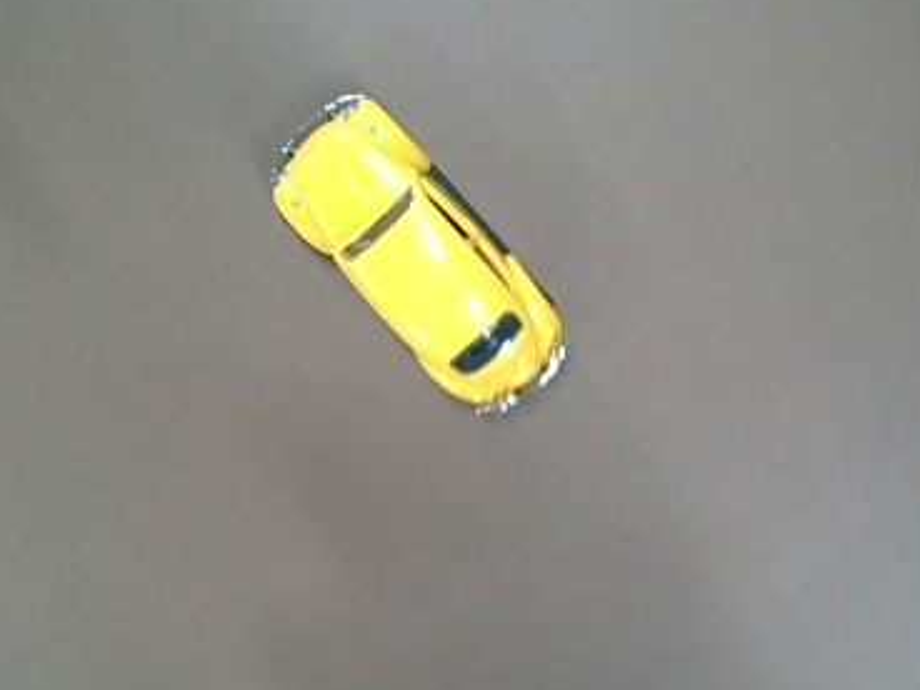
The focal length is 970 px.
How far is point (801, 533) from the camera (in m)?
0.346
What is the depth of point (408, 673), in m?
0.360
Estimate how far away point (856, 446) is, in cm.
33.9
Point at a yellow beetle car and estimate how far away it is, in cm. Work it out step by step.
Position in the image: (356, 186)
Edges: (301, 128), (539, 384)
Apparent size = sqrt((539 - 301)^2 + (384 - 128)^2) = 350 px
True size: about 11.2 cm
Distance from the camera = focal length * true size / apparent size = 970 * 11.2 / 350 = 31.0 cm
